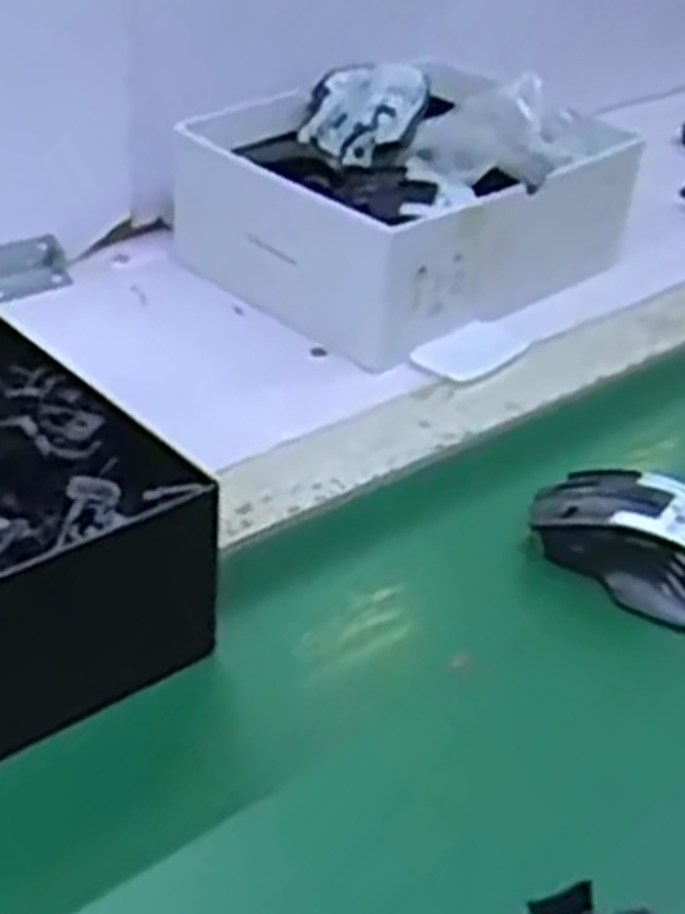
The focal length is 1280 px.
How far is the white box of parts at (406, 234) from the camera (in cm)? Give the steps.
Edges: (203, 277), (627, 131)
Real size ≈ 29.1 cm
Size in the image = sqrt((627 - 203)^2 + (277 - 131)^2) = 448 px
Depth = focal length * real size / size in the image = 1280 * 29.1 / 448 = 83.1 cm
